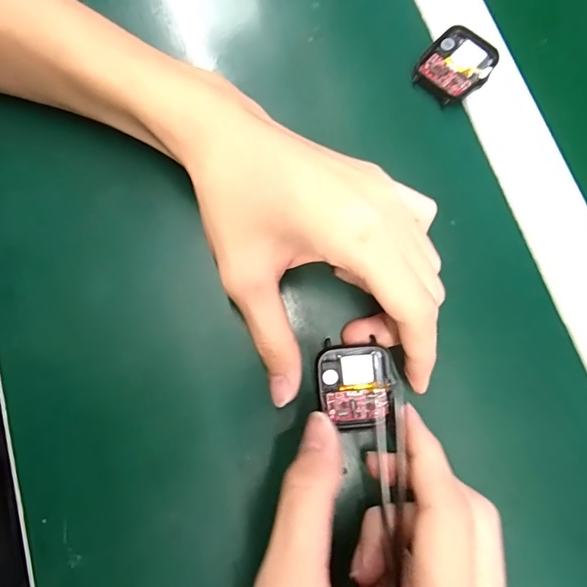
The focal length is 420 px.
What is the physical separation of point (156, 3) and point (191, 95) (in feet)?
0.378

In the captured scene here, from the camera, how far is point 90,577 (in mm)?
211

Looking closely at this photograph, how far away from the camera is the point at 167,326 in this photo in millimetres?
250

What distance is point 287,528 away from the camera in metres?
0.173

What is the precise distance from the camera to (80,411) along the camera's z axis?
232 millimetres

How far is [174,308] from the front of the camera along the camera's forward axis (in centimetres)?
25.1

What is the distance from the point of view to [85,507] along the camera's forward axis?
0.720 feet

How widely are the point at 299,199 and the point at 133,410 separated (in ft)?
0.507

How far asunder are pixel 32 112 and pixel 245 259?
0.558ft

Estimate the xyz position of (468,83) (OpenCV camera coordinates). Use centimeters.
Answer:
(10.4, -12.6, 24.5)

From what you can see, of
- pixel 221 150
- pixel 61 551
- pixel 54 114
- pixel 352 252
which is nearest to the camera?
pixel 352 252

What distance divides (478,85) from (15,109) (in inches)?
10.88

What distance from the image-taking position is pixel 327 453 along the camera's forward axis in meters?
0.186

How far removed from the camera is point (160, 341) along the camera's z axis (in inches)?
9.81

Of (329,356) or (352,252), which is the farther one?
(329,356)

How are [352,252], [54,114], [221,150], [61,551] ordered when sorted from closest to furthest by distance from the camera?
[352,252]
[221,150]
[61,551]
[54,114]

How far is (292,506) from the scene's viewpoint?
17.5 centimetres

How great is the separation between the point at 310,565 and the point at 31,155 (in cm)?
25.5

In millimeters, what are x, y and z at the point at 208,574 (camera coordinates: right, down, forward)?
(-42, 136, 215)

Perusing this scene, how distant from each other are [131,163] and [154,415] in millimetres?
147

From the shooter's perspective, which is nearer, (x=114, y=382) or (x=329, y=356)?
(x=329, y=356)

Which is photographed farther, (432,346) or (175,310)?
(175,310)

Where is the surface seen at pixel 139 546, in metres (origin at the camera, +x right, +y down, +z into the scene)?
(-0.077, 0.126, 0.219)
